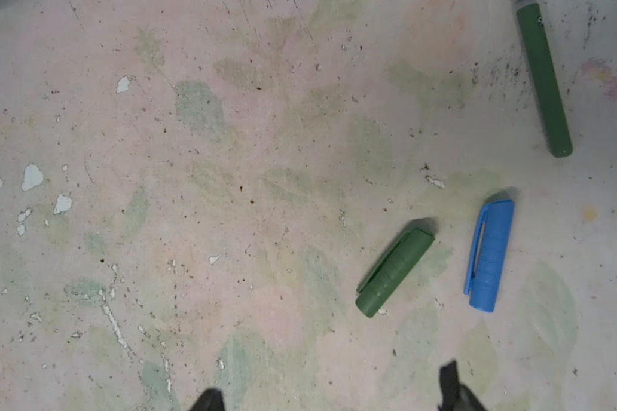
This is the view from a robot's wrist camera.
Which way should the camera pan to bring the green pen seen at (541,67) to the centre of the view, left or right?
right
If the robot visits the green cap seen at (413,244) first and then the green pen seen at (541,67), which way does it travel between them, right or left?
right
